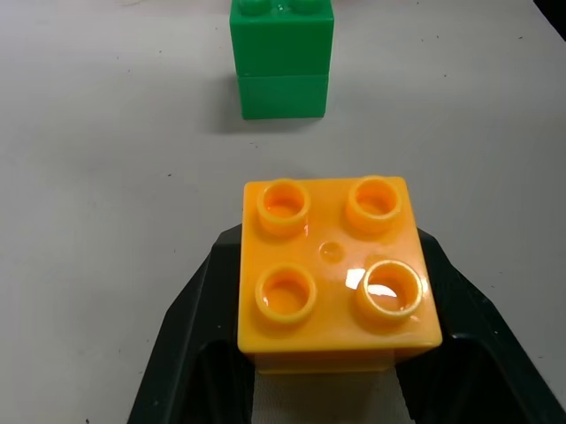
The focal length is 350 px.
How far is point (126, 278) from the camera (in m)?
0.10
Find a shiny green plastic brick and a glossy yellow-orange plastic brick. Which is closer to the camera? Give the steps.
Shiny green plastic brick: pixel (281, 60), depth ≈ 11.7 cm
Glossy yellow-orange plastic brick: pixel (338, 265), depth ≈ 6.4 cm
Compare the depths: 6.4 < 11.7
Closer to the camera: glossy yellow-orange plastic brick
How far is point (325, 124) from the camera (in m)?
0.14
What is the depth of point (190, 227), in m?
0.12
